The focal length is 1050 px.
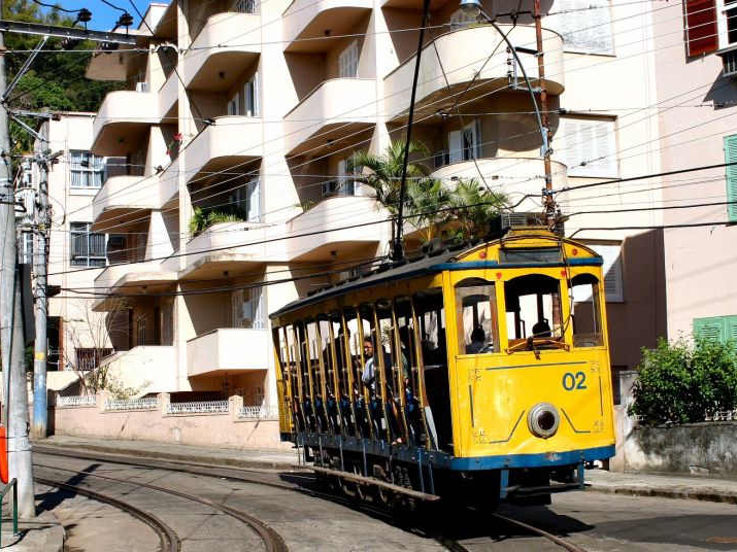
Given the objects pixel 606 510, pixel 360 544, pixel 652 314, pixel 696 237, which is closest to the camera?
pixel 360 544

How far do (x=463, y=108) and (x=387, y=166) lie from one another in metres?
3.41

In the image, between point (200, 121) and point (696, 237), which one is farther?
point (200, 121)

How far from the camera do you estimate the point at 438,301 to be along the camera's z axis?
12.7 m

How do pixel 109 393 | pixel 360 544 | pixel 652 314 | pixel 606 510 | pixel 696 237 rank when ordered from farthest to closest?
pixel 109 393 → pixel 652 314 → pixel 696 237 → pixel 606 510 → pixel 360 544

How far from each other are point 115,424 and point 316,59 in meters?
13.4

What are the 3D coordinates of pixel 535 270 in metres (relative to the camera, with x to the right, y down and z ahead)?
(2.02, -0.07, 12.68)

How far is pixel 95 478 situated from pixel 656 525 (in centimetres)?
1256

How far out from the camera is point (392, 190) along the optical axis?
24395 millimetres

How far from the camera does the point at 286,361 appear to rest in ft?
60.7

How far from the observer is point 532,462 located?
12.0 m

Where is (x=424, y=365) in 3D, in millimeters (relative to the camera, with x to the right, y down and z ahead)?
(686, 1098, 12903)

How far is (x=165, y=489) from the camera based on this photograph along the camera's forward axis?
62.4 feet

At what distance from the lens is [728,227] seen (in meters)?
21.4

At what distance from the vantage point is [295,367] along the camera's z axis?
1793 cm

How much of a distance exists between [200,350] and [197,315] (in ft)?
9.20

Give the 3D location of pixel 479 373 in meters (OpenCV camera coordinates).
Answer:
(1.28, 1.12, 12.09)

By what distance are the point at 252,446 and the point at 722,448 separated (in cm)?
1359

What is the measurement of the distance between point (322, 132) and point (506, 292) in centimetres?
1737

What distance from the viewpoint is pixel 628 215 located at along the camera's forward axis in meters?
27.0

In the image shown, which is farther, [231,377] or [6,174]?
[231,377]

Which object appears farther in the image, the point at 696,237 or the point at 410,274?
the point at 696,237

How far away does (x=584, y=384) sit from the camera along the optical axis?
1248cm
